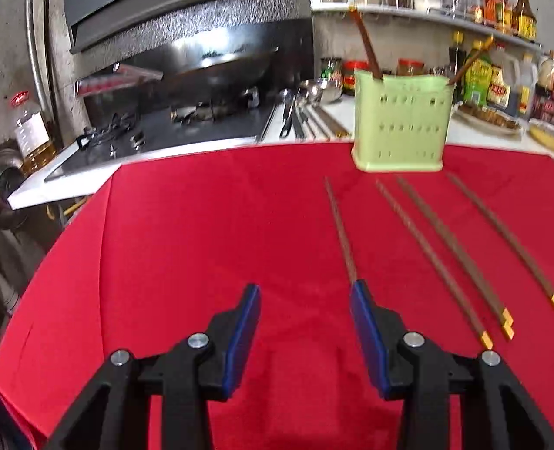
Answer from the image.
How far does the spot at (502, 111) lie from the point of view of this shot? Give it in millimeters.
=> 607 millimeters
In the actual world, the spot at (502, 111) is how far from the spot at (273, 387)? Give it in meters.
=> 1.014 meters
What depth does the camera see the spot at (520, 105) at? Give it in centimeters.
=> 57.2 centimeters
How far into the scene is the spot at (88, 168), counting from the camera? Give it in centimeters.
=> 55.3 centimeters
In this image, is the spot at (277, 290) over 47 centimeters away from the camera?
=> no
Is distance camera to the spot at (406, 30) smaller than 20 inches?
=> no
